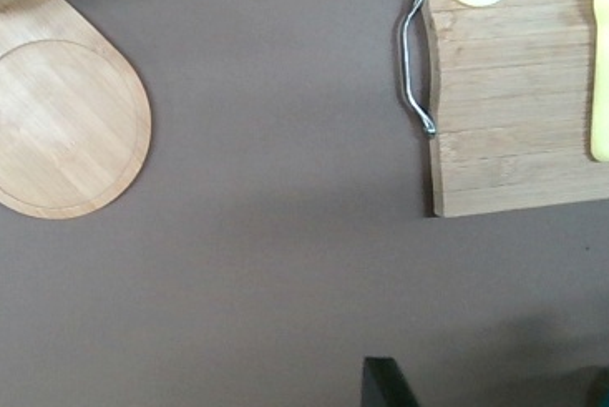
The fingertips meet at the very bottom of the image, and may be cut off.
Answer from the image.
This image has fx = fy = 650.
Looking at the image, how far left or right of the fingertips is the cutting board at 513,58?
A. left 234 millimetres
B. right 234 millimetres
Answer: B
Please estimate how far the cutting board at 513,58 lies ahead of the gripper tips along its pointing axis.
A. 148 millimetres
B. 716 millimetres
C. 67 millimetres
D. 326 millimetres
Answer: D
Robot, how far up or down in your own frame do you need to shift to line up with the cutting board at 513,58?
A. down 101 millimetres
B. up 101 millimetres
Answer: B
